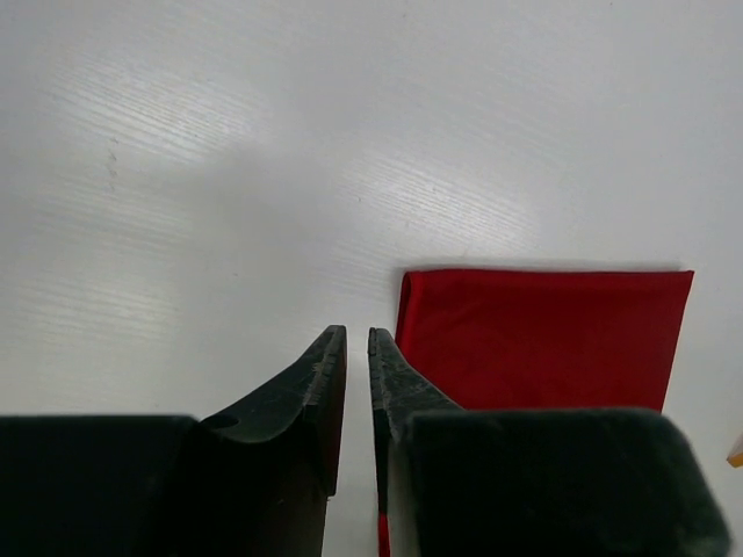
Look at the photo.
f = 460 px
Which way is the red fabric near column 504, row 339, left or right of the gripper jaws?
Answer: right
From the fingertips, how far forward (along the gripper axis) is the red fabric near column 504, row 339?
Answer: 0.095m
